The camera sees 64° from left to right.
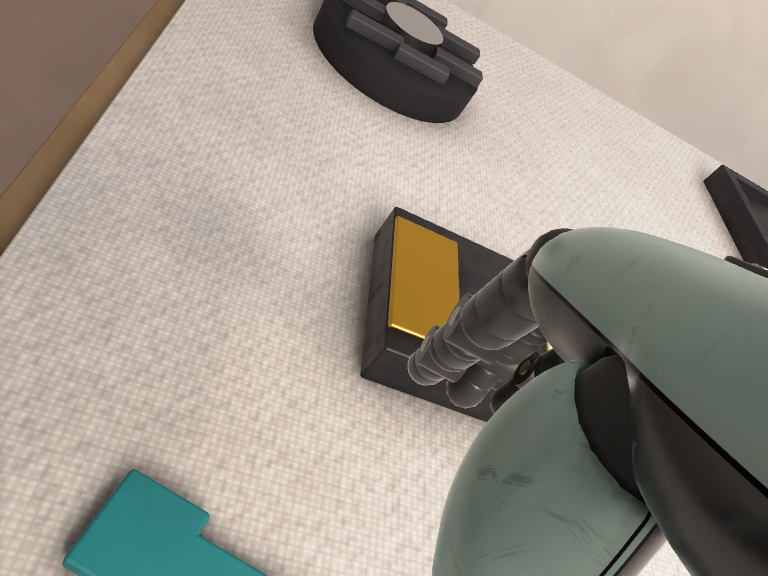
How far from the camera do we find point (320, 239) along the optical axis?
0.426 meters

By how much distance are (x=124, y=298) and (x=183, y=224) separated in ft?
0.227

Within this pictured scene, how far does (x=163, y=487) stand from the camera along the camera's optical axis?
0.263 m

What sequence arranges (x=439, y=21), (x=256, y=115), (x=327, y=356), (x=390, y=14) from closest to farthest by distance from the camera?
(x=327, y=356) → (x=256, y=115) → (x=390, y=14) → (x=439, y=21)

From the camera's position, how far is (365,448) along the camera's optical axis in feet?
1.113

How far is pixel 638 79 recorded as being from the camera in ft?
7.127

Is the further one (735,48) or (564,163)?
(735,48)

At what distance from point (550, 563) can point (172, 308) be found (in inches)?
11.29

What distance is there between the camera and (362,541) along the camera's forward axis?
30.5cm

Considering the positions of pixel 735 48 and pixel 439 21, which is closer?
pixel 439 21

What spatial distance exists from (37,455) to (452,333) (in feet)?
0.639

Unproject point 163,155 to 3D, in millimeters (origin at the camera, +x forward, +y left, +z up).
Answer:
(402, 145, 87)

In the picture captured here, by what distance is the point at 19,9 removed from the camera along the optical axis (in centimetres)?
151.8

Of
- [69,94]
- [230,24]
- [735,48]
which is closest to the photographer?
[230,24]

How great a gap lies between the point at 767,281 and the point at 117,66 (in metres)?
0.468

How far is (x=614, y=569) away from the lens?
8.4cm

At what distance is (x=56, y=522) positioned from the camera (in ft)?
0.810

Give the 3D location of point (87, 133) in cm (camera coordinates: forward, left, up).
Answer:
(39.3, 19.1, 9.9)

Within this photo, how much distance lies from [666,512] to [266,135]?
44.1 cm

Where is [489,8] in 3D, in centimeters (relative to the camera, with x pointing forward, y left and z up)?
(202.6, -35.0, 92.7)

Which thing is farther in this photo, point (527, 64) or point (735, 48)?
point (735, 48)

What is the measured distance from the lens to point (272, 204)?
424 millimetres
